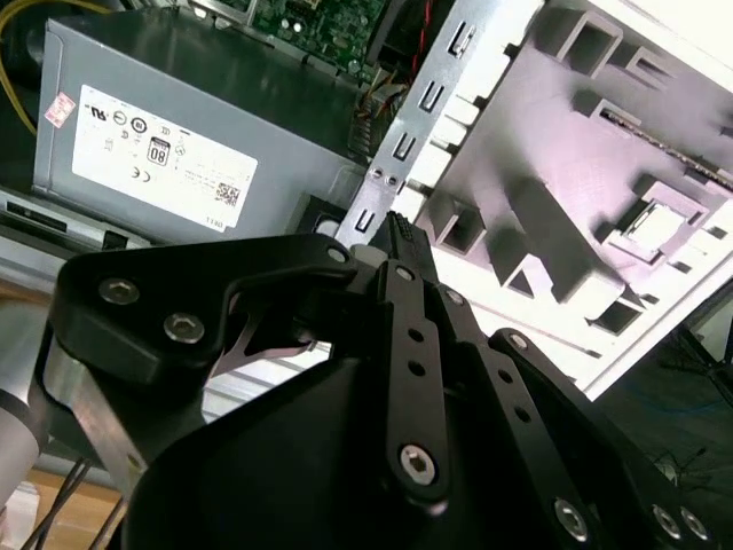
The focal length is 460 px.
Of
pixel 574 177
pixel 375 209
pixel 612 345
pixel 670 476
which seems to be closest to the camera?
pixel 375 209

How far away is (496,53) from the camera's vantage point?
32.0cm

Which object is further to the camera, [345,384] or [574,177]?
[574,177]

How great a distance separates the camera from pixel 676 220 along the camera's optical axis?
36.5 cm

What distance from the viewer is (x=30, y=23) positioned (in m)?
0.311

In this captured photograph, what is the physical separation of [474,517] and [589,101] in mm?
328

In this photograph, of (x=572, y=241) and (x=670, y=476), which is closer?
(x=572, y=241)

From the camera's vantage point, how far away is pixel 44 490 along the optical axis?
853 millimetres

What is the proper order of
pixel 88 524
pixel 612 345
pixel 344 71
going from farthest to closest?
pixel 88 524, pixel 612 345, pixel 344 71

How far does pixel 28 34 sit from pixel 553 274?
0.392m

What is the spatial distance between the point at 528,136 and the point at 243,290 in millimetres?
312

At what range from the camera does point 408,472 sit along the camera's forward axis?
0.064m

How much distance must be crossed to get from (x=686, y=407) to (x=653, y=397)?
16.2 cm

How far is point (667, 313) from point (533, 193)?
0.210m

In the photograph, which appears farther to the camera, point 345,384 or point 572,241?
point 572,241

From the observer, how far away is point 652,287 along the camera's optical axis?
1.395 ft

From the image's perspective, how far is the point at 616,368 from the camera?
0.482 metres

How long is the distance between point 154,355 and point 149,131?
0.525ft

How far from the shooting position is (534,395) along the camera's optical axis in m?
0.110

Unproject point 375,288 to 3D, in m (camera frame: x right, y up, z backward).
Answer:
(0.003, -0.004, -0.120)

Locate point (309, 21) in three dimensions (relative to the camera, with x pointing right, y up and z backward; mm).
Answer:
(-36, 165, -296)

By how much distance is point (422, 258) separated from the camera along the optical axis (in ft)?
0.474

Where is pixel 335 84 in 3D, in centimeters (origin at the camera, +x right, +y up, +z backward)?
(-2.1, 13.0, -31.4)
